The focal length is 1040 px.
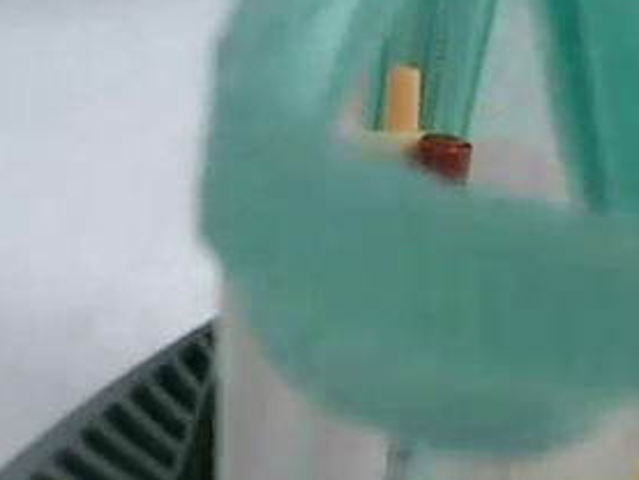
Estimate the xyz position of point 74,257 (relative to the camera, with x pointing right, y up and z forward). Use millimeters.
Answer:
(-85, -6, 366)

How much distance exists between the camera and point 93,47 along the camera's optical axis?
44.9cm

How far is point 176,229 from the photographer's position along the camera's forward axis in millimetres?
375

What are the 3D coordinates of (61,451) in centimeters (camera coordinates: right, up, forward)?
(-2.4, -2.0, 10.0)

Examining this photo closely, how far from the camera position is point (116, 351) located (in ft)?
1.111

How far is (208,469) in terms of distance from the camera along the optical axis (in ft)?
0.346

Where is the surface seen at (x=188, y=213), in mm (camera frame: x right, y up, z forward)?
(-48, 10, 381)

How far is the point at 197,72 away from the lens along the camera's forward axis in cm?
43.2

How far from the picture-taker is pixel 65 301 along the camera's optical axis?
1.157 ft

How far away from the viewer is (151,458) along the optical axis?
10.1cm

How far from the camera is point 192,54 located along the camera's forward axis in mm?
445

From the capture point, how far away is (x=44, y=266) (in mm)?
364

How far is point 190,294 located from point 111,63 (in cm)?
13.5
